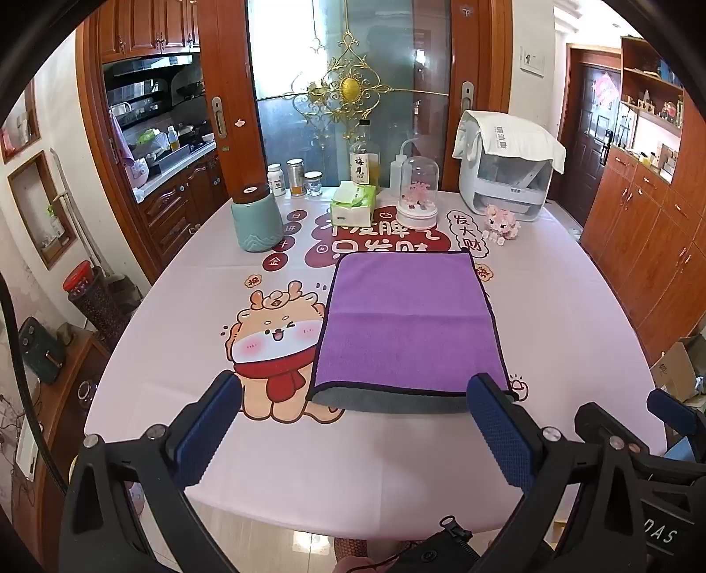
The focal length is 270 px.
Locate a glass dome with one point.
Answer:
[417,194]

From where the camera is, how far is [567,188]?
224.1cm

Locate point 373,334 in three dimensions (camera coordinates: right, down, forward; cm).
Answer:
(3.4, 5.6, 41.7)

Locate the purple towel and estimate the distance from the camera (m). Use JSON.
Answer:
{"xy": [407, 321], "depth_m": 0.432}

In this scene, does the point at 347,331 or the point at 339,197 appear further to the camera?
the point at 339,197

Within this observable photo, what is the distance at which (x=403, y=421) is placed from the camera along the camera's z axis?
32.2 cm

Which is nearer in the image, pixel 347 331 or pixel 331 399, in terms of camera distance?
pixel 331 399

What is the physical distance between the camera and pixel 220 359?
39.5cm

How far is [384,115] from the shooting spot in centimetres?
68.6

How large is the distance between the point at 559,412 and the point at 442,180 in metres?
0.764

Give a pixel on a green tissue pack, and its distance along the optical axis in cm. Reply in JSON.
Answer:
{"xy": [353, 203], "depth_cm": 61.2}

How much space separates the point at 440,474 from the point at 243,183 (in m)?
1.004

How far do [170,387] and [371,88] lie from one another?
890 mm

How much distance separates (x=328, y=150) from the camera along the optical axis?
2.585ft

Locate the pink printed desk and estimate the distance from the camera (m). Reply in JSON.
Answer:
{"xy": [176, 352], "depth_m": 0.402}

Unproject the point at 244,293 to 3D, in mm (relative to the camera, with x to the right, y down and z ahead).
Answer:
(-208, -10, 499)

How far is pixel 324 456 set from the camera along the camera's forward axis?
29.4 centimetres

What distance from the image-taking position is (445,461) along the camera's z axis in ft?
0.916

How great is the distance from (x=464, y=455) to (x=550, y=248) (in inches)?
23.78

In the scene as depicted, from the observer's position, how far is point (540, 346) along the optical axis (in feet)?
1.254

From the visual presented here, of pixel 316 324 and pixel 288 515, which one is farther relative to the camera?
pixel 316 324
